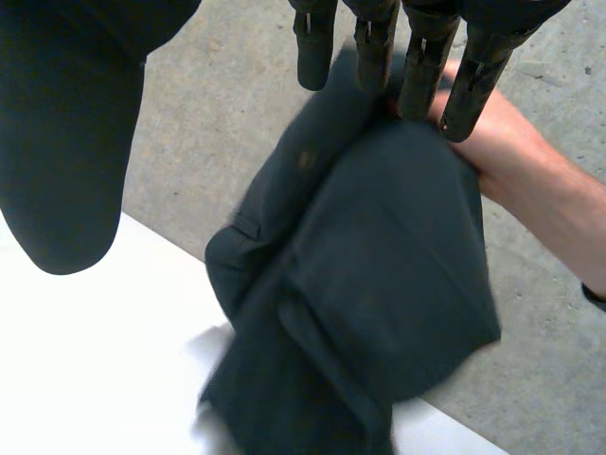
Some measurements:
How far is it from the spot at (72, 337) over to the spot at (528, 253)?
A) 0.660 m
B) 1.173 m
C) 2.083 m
A

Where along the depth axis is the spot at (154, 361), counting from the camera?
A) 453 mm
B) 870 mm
A

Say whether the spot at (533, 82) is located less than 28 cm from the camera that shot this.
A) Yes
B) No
B

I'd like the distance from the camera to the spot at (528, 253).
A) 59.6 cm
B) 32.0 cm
A

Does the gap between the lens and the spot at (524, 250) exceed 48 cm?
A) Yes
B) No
A

